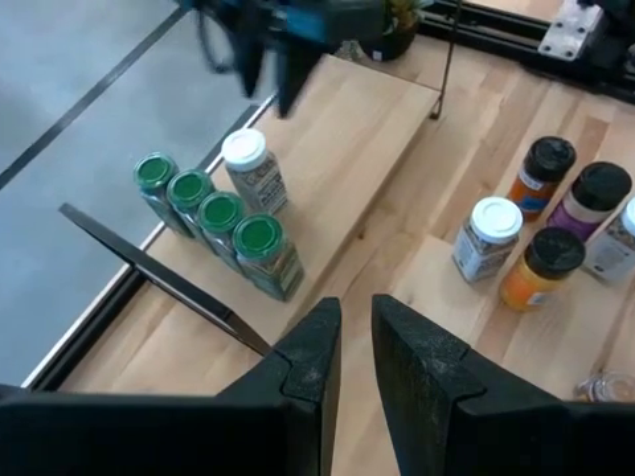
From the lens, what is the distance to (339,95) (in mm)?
585

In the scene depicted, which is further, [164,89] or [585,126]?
[164,89]

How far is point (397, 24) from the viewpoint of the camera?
608 mm

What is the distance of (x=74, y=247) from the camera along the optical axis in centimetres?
150.7

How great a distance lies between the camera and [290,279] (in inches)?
16.83

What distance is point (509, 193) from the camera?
0.51m

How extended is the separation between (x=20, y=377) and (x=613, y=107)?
64.44 inches

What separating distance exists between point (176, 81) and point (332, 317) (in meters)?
1.99

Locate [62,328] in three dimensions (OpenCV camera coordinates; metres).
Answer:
(-0.828, 0.295, 1.367)

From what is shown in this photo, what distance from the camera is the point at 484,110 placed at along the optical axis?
23.79 inches

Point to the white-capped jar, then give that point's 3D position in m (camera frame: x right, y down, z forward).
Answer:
[249,168], at (-0.066, -0.067, 0.412)

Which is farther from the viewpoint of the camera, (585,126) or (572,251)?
(585,126)

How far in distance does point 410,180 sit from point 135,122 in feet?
5.08

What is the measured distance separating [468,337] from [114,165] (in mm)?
1592

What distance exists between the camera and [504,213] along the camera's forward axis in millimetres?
403

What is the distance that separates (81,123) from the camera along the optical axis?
1803 millimetres

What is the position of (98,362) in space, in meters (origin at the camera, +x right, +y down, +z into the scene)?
(-0.255, 0.146, 0.490)

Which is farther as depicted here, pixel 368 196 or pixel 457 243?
pixel 368 196
